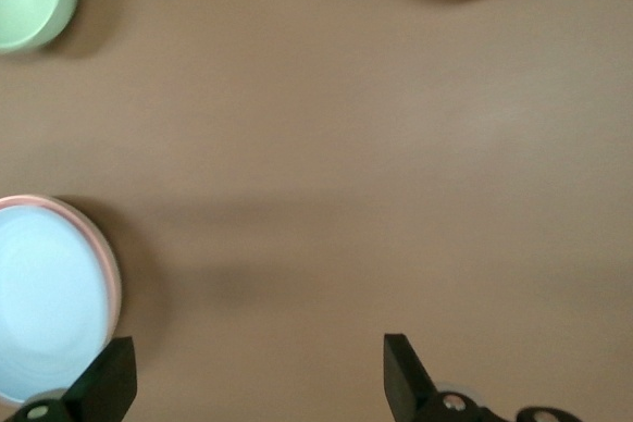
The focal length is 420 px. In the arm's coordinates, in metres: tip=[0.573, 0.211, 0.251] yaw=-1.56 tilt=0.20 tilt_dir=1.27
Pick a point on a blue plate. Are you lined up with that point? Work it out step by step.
Blue plate: pixel (30, 296)
Going straight down, the gripper lands at: (322, 237)
Error right in the picture ≈ -0.297 m
Error up in the picture ≈ -0.062 m
Picture right, in the arm's axes = (cos(yaw), sin(yaw)) = (cos(-1.56), sin(-1.56)) = (0.011, -1.000)
Picture up, in the arm's axes = (-sin(yaw), cos(yaw)) = (1.000, 0.011)
Move = error right × picture right + error up × picture up = -0.297 × (0.011, -1.000) + (-0.062) × (1.000, 0.011) = (-0.065, 0.296) m
New position = tip + move = (0.573, 0.211) + (-0.065, 0.296) = (0.508, 0.507) m
Length of the move = √((-0.065)² + 0.296²) = 0.303 m
Lined up (within 0.02 m)? 0.303 ≥ 0.02, so no
